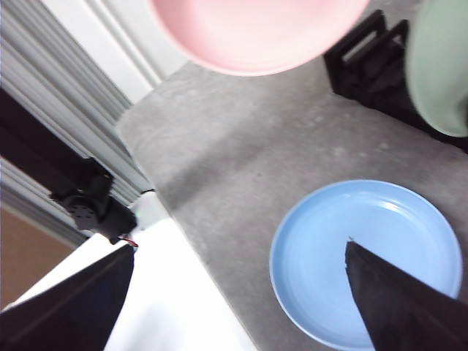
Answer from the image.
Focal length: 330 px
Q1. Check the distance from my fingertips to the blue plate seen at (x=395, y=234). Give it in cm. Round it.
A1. My estimate: 31 centimetres.

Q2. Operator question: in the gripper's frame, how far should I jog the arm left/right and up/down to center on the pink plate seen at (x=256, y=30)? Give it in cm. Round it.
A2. The gripper should go 2 centimetres to the right and 9 centimetres up.

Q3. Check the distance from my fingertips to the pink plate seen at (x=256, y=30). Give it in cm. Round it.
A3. My estimate: 27 centimetres.

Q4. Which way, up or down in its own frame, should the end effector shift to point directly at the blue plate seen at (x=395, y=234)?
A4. You'd move down.

